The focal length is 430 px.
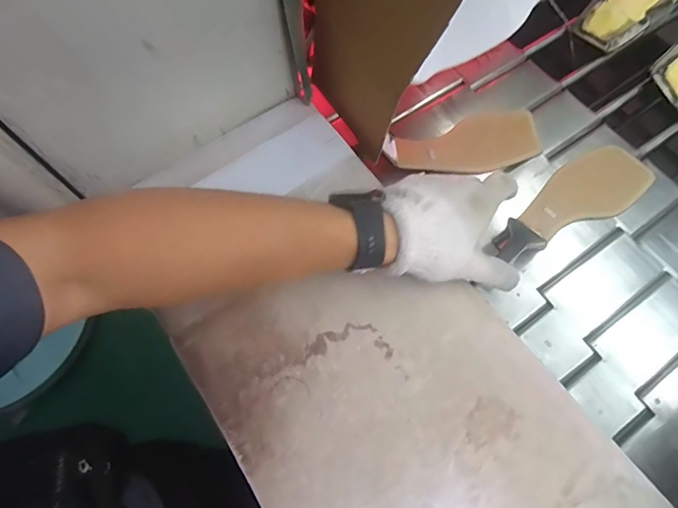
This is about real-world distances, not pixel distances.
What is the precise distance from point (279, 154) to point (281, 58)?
0.093 meters

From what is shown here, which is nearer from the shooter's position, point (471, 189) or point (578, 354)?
point (471, 189)

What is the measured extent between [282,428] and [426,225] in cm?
20.1

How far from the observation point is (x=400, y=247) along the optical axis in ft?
1.105

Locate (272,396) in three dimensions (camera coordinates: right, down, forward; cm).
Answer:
(-5.5, 11.8, 36.0)

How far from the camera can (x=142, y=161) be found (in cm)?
42.5

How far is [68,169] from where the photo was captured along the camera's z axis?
37.8 cm

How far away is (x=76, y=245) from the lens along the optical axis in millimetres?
274

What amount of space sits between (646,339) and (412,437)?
0.881 feet

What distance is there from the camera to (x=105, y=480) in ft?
1.376

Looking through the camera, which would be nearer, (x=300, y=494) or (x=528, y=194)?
(x=300, y=494)

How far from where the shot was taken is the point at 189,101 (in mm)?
420

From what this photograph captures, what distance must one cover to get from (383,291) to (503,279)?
0.354 feet

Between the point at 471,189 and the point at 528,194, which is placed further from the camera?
the point at 528,194

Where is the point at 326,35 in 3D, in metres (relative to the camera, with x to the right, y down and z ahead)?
(-0.012, -0.205, 0.404)

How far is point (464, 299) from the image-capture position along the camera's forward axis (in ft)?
1.262

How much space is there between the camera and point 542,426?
0.349 m

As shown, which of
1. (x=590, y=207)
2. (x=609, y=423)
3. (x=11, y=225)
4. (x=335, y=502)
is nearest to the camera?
(x=11, y=225)

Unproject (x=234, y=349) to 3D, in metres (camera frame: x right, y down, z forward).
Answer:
(-0.090, 0.082, 0.374)

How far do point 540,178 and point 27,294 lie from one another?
0.503 m

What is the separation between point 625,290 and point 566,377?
0.389 ft

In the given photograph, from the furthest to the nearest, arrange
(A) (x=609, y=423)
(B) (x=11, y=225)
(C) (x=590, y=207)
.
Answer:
1. (C) (x=590, y=207)
2. (A) (x=609, y=423)
3. (B) (x=11, y=225)

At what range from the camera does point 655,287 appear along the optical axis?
0.453 metres
